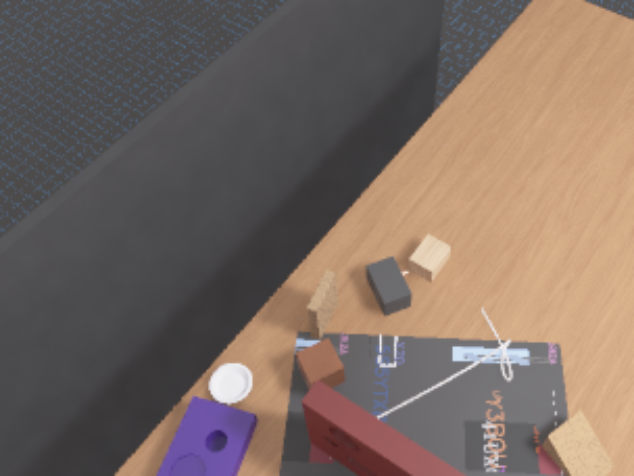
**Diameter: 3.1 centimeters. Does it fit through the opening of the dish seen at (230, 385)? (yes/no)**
yes

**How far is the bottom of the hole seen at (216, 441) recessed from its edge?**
about 2.2 centimeters

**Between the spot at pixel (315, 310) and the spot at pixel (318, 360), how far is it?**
about 6.3 centimeters

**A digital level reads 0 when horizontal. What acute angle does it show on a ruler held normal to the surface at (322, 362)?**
about 89 degrees

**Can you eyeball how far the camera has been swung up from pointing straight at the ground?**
about 34 degrees

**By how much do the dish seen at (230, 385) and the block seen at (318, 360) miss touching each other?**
about 6.1 centimeters

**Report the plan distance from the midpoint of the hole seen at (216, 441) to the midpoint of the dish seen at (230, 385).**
about 8.0 centimeters

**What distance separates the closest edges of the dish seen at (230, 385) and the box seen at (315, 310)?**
about 9.3 centimeters

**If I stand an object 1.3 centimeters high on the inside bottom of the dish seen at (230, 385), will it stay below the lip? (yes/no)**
no

